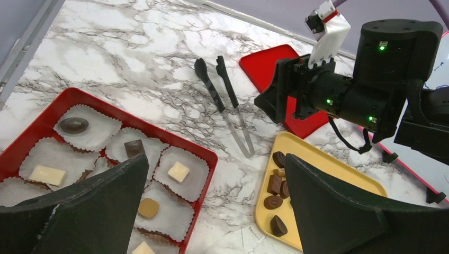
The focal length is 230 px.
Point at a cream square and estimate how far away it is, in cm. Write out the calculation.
Location: (178, 172)
Edge pixels: (173, 179), (183, 164)
Size in pixels = sqrt((183 - 173)^2 + (179 - 164)^2) = 18 px
Actual size: about 2.8 cm
Distance = focal length * actual size / size in pixels = 230 * 2.8 / 18 = 35.8 cm
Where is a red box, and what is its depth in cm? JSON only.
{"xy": [72, 97], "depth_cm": 34.5}
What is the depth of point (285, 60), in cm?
31.8
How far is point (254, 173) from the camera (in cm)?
44.5
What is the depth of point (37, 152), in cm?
31.7
